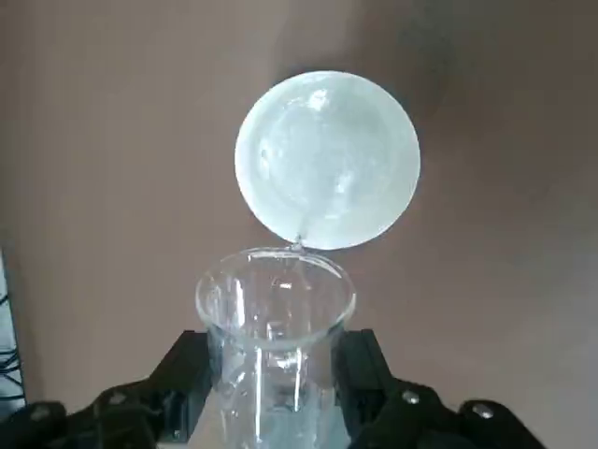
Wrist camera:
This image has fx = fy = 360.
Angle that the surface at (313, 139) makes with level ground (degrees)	8
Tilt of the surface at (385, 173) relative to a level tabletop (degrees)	37
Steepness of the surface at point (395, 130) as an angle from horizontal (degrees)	40
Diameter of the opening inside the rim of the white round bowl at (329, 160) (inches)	4
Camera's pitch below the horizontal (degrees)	63
